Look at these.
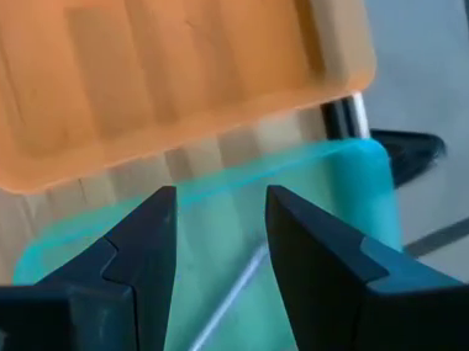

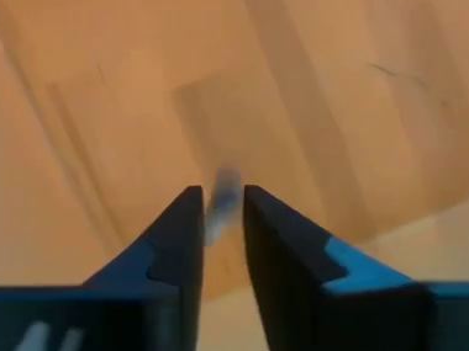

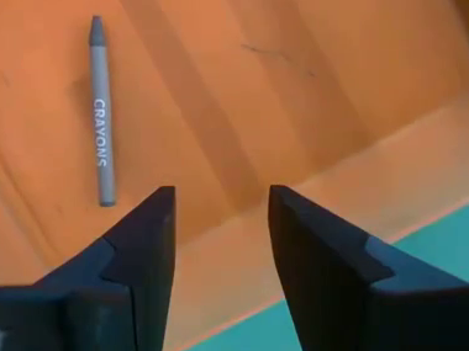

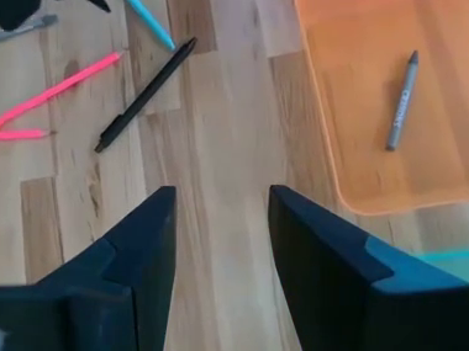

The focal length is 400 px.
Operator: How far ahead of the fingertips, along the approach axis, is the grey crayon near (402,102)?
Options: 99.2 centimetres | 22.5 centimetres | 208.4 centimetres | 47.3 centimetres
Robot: 22.5 centimetres
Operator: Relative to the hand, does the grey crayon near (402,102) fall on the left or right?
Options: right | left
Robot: right
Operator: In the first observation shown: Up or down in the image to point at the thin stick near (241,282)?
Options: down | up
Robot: down
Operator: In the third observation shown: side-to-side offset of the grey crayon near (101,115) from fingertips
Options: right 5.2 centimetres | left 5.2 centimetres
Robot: left 5.2 centimetres
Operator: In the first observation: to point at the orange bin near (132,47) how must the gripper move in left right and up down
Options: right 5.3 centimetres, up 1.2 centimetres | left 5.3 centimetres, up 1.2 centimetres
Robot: left 5.3 centimetres, up 1.2 centimetres
